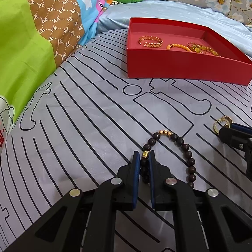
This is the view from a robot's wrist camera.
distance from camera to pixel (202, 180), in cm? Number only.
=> 10.9
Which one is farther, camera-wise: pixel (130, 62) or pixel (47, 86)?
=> pixel (47, 86)
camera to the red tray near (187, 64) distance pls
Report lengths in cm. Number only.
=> 16.7
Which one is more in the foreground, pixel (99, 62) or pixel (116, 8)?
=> pixel (99, 62)
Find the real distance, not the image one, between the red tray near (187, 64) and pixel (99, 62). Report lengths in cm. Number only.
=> 15.3
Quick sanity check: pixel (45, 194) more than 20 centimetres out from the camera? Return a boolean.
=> False
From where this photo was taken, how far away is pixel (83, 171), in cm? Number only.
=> 12.4
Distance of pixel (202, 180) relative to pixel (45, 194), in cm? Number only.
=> 15.9
